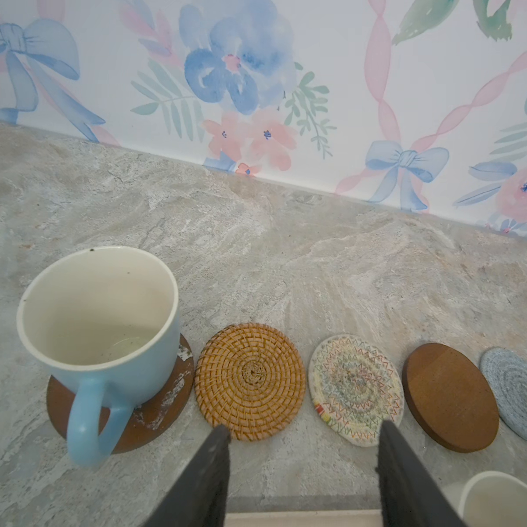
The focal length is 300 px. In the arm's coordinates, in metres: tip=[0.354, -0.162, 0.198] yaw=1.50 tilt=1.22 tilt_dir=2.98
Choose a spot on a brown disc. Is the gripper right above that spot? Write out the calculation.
Brown disc: pixel (157, 411)
Spot straight below the gripper: (235, 511)
Gap right in the picture ≈ -0.072 m
Gap up in the picture ≈ 0.060 m
Picture right, in the arm's axes = (cos(yaw), sin(yaw)) = (cos(1.50), sin(1.50)) = (0.071, 0.997)
Picture up, in the arm's axes = (-sin(yaw), cos(yaw)) = (-0.997, 0.071)
Move = gap right * picture right + gap up * picture up = -0.072 * (0.071, 0.997) + 0.060 * (-0.997, 0.071) = (-0.065, -0.068) m
Goal = tip + move = (0.354, -0.162) + (-0.065, -0.068) = (0.289, -0.230) m
Length of the move = sqrt((-0.065)^2 + (-0.068)^2) = 0.094 m
Lined up (within 0.02 m)? 0.094 >= 0.02, so no
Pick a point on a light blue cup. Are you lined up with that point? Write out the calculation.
Light blue cup: pixel (98, 319)
Spot straight below the gripper: (235, 511)
Gap right in the picture ≈ -0.126 m
Gap up in the picture ≈ 0.104 m
Picture right, in the arm's axes = (cos(yaw), sin(yaw)) = (cos(1.50), sin(1.50)) = (0.071, 0.997)
Picture up, in the arm's axes = (-sin(yaw), cos(yaw)) = (-0.997, 0.071)
Move = gap right * picture right + gap up * picture up = -0.126 * (0.071, 0.997) + 0.104 * (-0.997, 0.071) = (-0.113, -0.118) m
Goal = tip + move = (0.354, -0.162) + (-0.113, -0.118) = (0.241, -0.280) m
Length of the move = sqrt((-0.113)^2 + (-0.118)^2) = 0.163 m
Lined up (within 0.02 m)? 0.163 >= 0.02, so no
